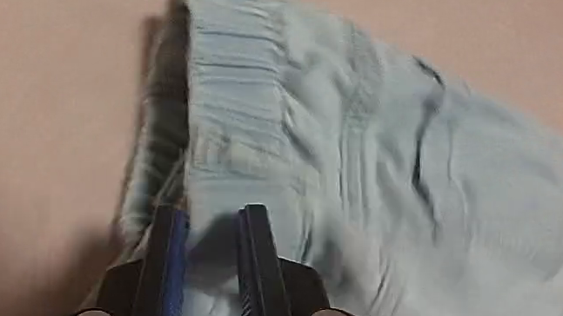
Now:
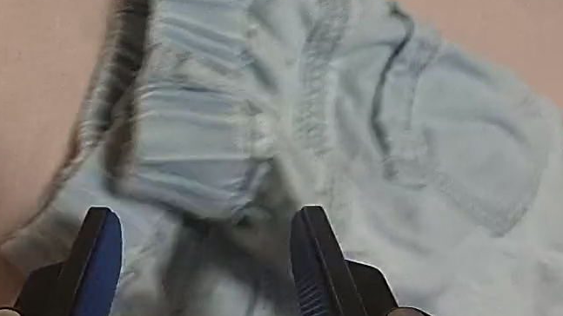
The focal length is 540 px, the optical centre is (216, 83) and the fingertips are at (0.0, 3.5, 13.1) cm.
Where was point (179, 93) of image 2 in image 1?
[227, 180]
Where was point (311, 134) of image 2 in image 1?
[357, 204]
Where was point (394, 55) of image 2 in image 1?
[429, 114]
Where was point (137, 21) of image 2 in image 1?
[171, 105]
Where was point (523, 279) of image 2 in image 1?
out of view
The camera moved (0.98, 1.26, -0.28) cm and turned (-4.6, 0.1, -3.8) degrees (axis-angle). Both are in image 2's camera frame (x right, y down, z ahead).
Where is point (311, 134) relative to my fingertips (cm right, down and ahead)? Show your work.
Match in image 1: (357, 204)
Lens distortion: too large to triangulate
Depth by eye ≈ 16.3 cm
Right of the camera = (x - centre x) · depth / focal length = (311 - 216) · 16.3 / 540 = 2.9 cm
Down from the camera = (y - centre y) · depth / focal length = (134 - 83) · 16.3 / 540 = 1.5 cm
Offset = (right, down, depth) - fingertips = (2.9, 1.5, 16.3) - (0.0, 3.5, 13.1) = (2.9, -2.0, 3.2) cm
Between the fingers? no
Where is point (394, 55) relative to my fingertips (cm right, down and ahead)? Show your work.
Match in image 1: (429, 114)
Lens distortion: too large to triangulate
Depth by eye ≈ 18.3 cm
Right of the camera ≈ 6.3 cm
Down from the camera ≈ -1.0 cm
Offset = (right, down, depth) - fingertips = (6.3, -1.0, 18.3) - (0.0, 3.5, 13.1) = (6.3, -4.5, 5.2) cm
Between the fingers? no
